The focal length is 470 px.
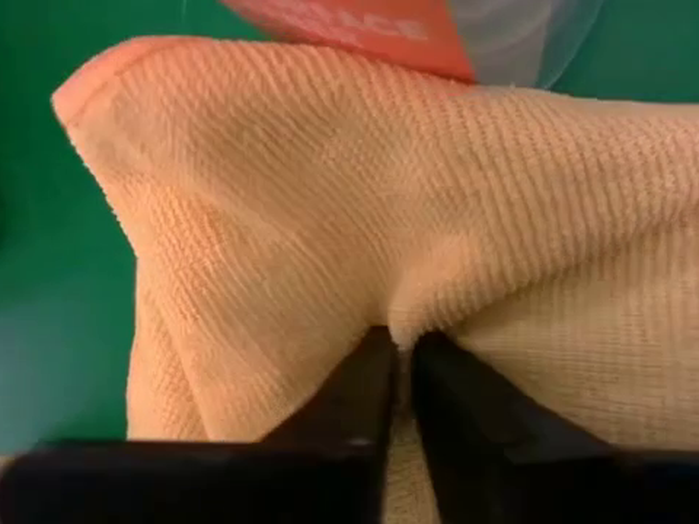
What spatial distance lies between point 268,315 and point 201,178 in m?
0.034

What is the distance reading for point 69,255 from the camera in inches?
5.97

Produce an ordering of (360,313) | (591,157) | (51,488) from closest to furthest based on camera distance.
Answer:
1. (51,488)
2. (591,157)
3. (360,313)

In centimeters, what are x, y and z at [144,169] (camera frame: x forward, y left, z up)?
(11.0, 4.8, 2.2)

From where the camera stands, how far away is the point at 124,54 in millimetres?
106

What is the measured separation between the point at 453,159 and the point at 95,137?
82mm

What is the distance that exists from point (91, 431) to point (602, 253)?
0.534 ft

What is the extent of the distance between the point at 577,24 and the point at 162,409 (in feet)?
0.432

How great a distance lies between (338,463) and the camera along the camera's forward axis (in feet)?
0.114

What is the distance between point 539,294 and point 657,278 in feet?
0.072

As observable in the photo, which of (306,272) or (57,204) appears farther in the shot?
(57,204)

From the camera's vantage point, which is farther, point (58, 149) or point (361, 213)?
point (58, 149)

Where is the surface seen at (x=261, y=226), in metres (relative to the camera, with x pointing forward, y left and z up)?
(0.107, 0.020, 0.008)

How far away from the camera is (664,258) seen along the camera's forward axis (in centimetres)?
9.1

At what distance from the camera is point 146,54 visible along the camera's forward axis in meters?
0.104

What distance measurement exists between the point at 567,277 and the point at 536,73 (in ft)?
0.140

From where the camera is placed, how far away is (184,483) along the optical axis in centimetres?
3.6

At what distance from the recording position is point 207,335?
110 mm

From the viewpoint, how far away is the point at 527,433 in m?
0.061

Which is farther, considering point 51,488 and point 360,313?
point 360,313

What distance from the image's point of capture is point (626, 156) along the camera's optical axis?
0.086 meters

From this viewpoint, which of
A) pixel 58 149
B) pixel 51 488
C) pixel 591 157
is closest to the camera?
pixel 51 488

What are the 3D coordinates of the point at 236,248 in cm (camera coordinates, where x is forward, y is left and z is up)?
(10.8, 2.6, 0.3)
